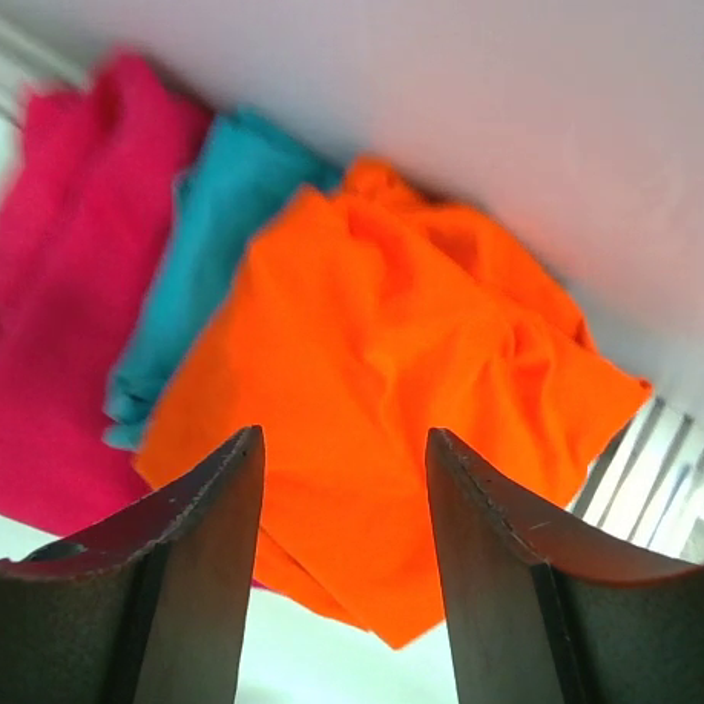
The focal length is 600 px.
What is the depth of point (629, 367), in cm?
38.7
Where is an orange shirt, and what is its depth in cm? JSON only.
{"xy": [419, 353], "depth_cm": 26.9}
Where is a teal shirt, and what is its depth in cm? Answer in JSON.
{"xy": [204, 244], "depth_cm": 29.8}
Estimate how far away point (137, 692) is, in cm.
6.7
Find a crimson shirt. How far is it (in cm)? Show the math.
Pixel: (66, 290)
Edge pixels: (25, 521), (132, 54)
Size in pixels = √((132 - 25)² + (521 - 54)²) = 479 px
Actual size ≈ 23.7 cm
Depth = focal length × actual size / size in pixels = 600 × 23.7 / 479 = 29.7 cm
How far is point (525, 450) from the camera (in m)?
0.284
